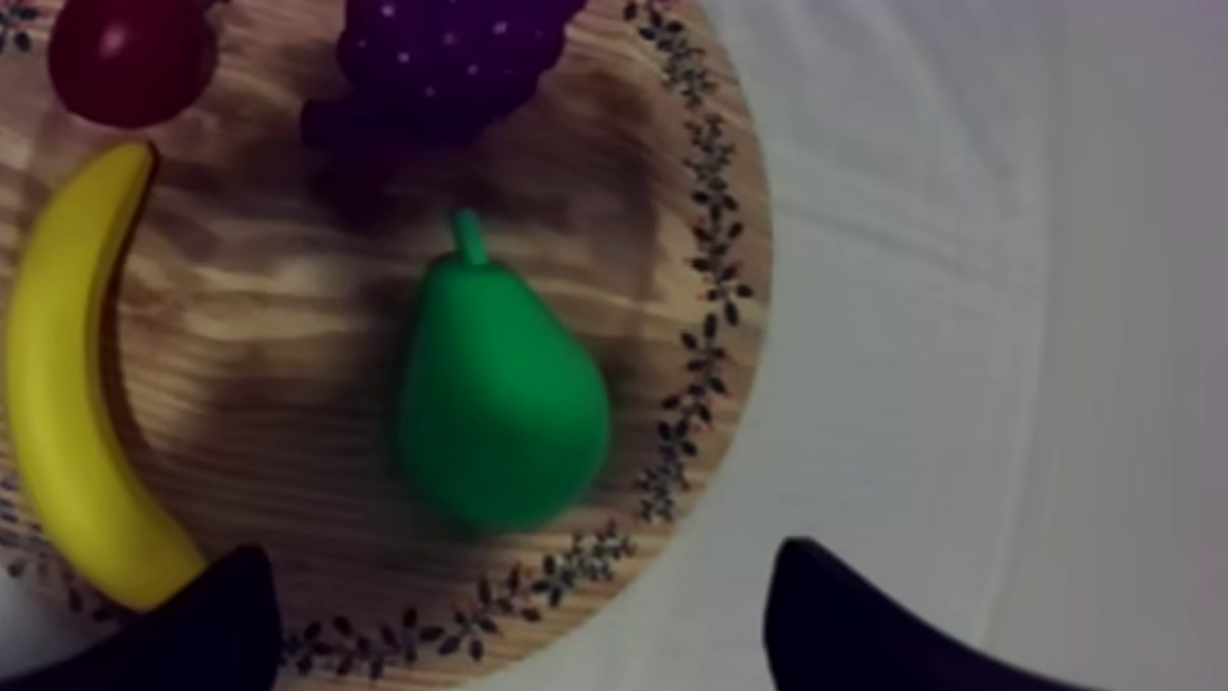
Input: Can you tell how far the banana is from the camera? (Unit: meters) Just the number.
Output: 0.188
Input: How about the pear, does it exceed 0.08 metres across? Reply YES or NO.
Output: NO
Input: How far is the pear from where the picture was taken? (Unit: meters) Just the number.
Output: 0.210
